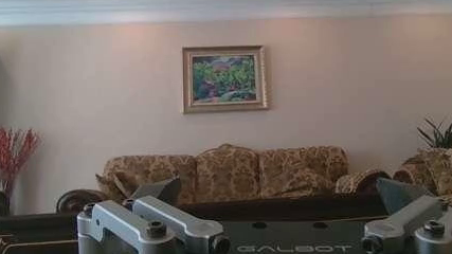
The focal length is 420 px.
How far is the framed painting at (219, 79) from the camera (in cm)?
379.5
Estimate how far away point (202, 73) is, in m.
3.73
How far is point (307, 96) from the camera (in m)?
3.77
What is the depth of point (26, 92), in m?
3.55
